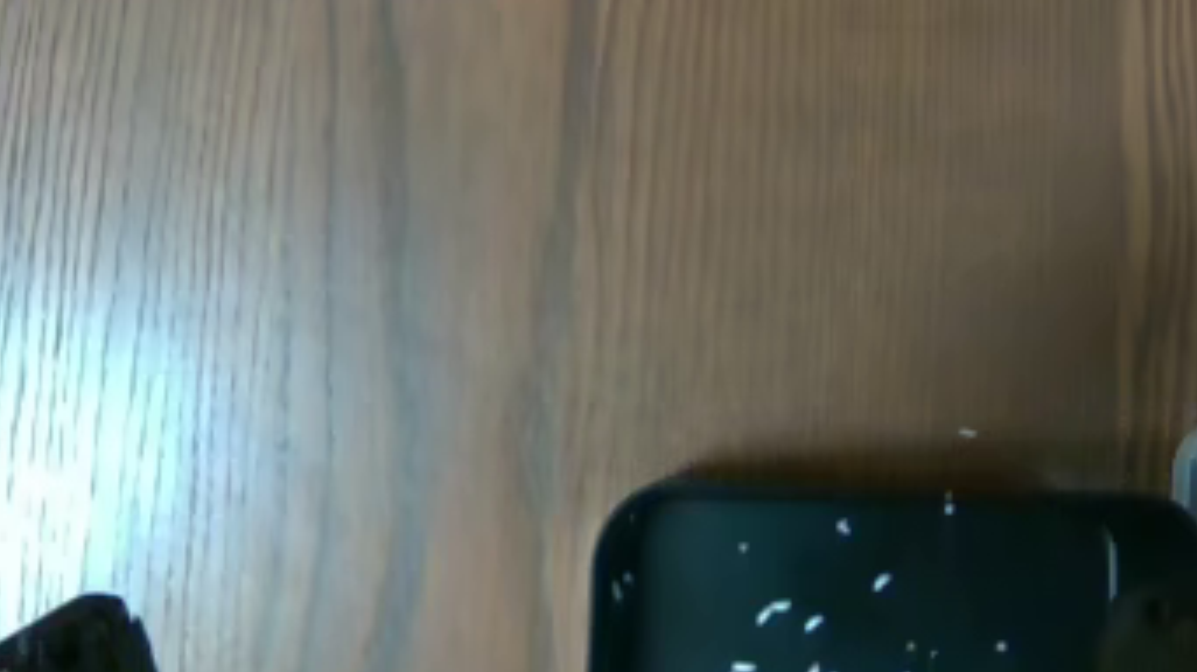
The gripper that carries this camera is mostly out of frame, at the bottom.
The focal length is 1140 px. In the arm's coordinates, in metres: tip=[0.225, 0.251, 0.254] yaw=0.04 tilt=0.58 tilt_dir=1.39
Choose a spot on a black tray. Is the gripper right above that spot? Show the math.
Black tray: at (1009, 565)
Spot straight below the gripper: (494, 450)
Gap right in the picture ≈ 0.168 m
Gap up in the picture ≈ -0.037 m
Picture right, in the arm's axes = (cos(yaw), sin(yaw)) = (cos(0.04), sin(0.04)) = (0.999, 0.040)
Picture up, in the arm's axes = (-sin(yaw), cos(yaw)) = (-0.040, 0.999)
Move = gap right * picture right + gap up * picture up = 0.168 * (0.999, 0.040) + (-0.037) * (-0.040, 0.999) = (0.169, -0.030) m
Target = tip + move = (0.225, 0.251) + (0.169, -0.030) = (0.394, 0.221) m
Length of the move = sqrt(0.169^2 + (-0.030)^2) = 0.172 m
Lined up (within 0.02 m)? 0.172 >= 0.02, so no
